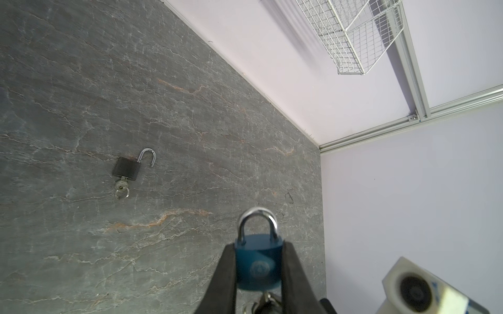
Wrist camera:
<question>Would the blue padlock at (x=259, y=249) go between two walls 1 centimeter apart? Write 1 for yes and 0 for no.</question>
<answer>0</answer>
<question>Please, the length of the blue padlock at (x=259, y=249)?</question>
<answer>3.9 centimeters</answer>
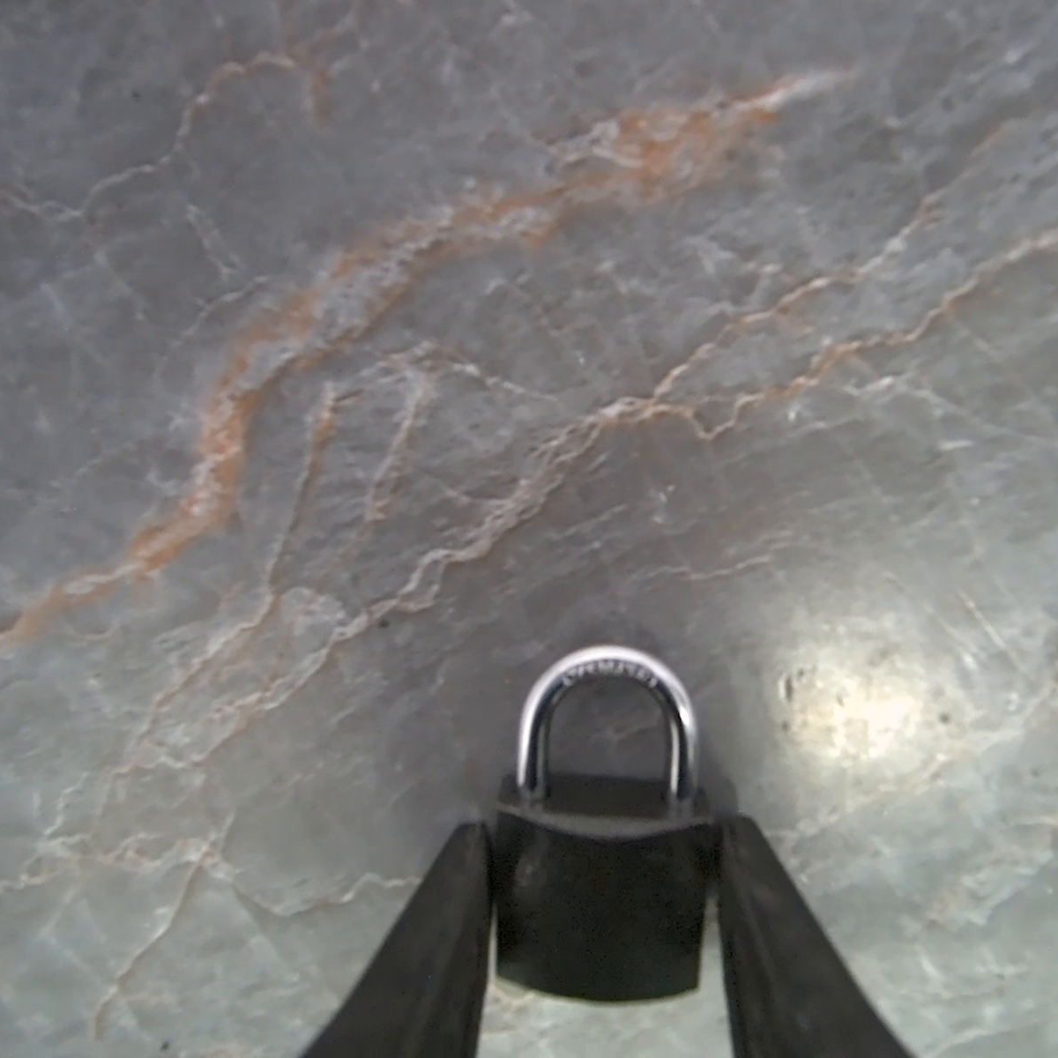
<question>Would the black padlock at (x=601, y=843) go between two walls 6 centimeters apart? Write 1 for yes and 0 for no.</question>
<answer>1</answer>
